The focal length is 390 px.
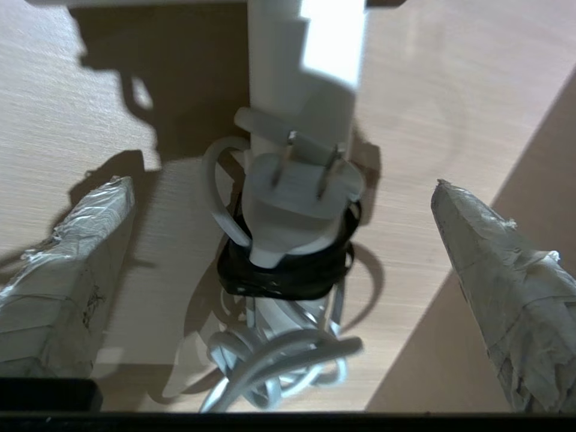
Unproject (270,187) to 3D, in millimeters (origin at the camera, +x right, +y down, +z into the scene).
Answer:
(-5, -8, 107)

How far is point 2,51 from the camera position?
11.9cm

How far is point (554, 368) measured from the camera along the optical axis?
0.249 feet

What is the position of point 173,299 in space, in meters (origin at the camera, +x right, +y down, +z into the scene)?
(-0.056, 0.041, 0.186)

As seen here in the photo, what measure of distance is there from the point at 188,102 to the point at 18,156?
6.6cm

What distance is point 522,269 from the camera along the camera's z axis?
8.9cm

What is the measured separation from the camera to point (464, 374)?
214mm

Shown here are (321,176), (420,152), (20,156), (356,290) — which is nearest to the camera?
(321,176)

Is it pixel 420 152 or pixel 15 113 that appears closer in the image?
pixel 15 113

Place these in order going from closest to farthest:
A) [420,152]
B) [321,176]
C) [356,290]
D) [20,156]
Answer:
[321,176] < [20,156] < [420,152] < [356,290]

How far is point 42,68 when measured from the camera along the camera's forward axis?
0.125 metres

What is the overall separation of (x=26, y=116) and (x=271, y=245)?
99mm

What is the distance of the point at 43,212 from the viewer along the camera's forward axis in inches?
5.83

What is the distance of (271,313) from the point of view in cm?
14.8

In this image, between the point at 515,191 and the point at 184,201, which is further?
the point at 515,191

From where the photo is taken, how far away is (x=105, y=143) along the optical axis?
0.466 feet

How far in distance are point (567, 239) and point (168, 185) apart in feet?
0.565

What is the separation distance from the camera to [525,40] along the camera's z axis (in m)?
0.168

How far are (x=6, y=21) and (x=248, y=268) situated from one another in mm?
113

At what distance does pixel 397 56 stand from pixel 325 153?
0.074m

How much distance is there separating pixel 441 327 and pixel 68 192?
0.208m

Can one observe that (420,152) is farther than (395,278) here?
No

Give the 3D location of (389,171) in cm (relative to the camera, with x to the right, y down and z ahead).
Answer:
(4.6, -2.0, 18.2)
